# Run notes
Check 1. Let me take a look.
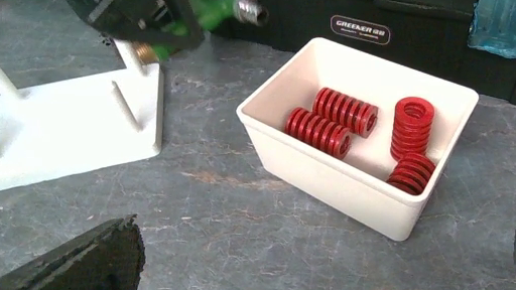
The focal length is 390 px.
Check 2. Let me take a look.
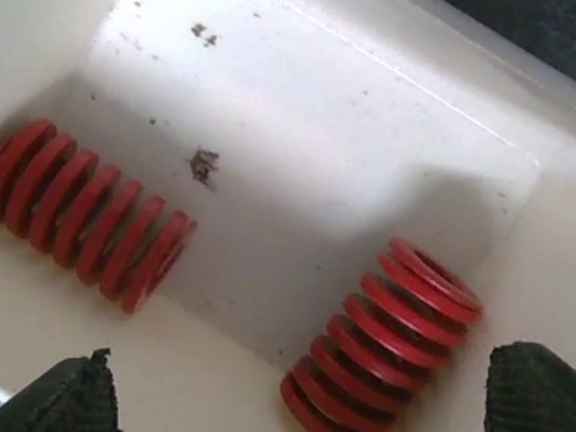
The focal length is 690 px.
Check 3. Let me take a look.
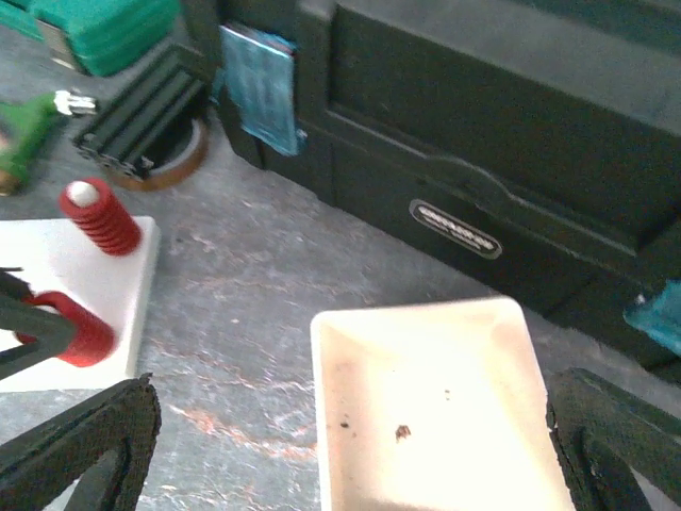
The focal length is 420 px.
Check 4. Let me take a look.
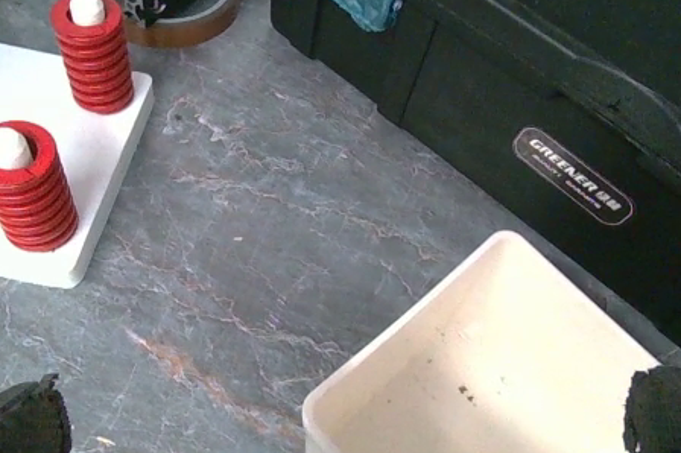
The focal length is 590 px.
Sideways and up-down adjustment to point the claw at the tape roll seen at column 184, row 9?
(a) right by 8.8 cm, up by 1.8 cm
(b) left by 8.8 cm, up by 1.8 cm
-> b
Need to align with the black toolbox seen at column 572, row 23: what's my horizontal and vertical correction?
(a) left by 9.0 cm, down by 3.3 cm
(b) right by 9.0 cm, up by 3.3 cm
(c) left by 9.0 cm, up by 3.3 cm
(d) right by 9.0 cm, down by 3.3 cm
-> b
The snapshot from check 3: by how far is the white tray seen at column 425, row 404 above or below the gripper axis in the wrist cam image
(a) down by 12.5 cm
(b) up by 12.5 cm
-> a
